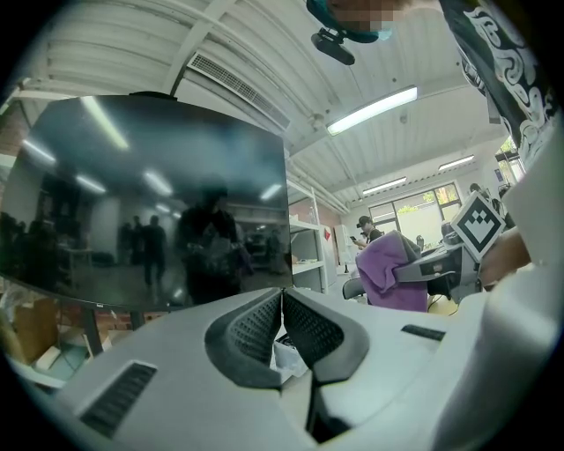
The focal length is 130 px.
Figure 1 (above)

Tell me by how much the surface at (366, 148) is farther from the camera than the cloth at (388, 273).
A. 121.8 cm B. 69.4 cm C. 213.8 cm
C
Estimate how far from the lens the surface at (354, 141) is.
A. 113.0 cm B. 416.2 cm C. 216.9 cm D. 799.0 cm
C
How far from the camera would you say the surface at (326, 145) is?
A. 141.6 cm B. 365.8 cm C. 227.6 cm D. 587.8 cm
C
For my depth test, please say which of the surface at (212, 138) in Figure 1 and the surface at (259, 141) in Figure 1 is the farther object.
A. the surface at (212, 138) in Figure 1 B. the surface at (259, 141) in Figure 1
B
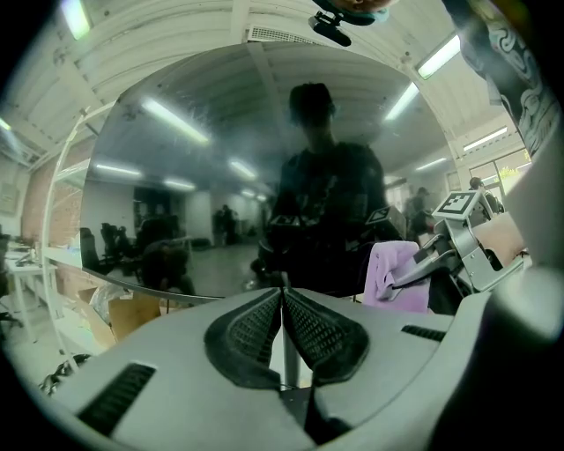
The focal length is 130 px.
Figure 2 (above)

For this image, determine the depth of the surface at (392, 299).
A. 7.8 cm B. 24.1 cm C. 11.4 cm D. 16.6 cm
D
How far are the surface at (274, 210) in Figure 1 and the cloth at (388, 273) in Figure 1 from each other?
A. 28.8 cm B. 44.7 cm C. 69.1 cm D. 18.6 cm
B
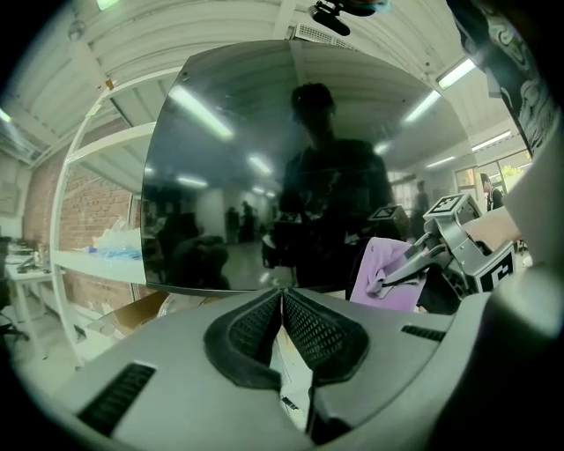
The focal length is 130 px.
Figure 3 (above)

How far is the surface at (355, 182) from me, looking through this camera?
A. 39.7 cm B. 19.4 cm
B
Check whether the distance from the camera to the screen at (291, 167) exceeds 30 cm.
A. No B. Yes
A
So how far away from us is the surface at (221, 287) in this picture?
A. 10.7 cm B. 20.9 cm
B
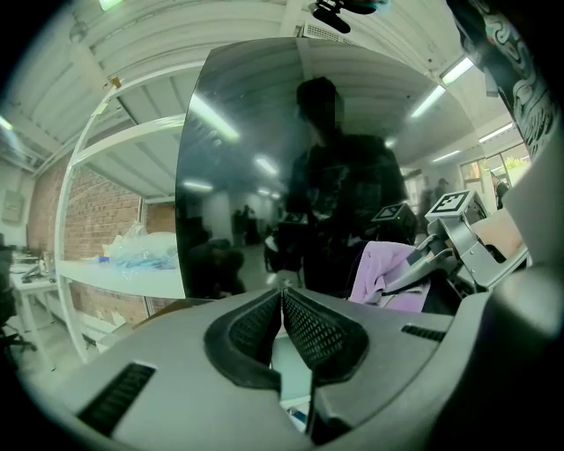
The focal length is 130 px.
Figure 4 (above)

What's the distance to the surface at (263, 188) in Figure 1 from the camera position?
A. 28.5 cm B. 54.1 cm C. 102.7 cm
B
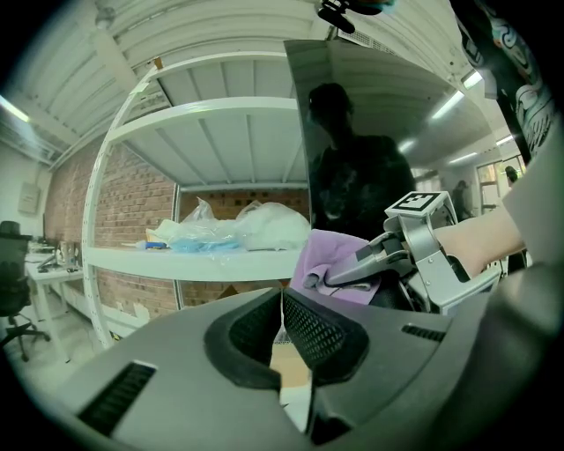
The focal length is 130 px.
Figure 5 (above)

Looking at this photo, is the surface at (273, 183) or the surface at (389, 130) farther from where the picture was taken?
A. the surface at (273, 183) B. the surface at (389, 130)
A
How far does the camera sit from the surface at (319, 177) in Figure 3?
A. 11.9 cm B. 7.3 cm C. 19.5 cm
C
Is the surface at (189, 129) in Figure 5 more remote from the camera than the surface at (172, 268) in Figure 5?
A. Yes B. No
A
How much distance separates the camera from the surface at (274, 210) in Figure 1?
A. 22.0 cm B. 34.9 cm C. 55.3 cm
C
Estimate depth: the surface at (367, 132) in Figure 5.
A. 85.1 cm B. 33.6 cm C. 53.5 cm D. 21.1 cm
D
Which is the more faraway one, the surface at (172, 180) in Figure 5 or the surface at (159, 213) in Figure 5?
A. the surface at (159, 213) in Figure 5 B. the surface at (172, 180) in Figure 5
A
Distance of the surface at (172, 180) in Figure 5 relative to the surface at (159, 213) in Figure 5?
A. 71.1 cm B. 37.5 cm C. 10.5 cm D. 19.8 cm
B
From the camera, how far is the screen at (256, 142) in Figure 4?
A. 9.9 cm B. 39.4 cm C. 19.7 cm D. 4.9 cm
C
